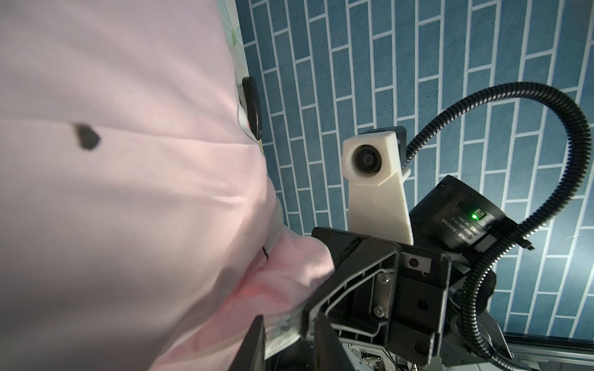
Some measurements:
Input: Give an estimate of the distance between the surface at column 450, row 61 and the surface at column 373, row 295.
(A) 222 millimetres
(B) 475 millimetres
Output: (B) 475 millimetres
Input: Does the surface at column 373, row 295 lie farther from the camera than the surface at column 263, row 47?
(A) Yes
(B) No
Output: (B) No
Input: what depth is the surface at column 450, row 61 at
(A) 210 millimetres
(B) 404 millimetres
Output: (B) 404 millimetres
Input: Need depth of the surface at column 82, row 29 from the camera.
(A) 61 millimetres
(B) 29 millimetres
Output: (A) 61 millimetres
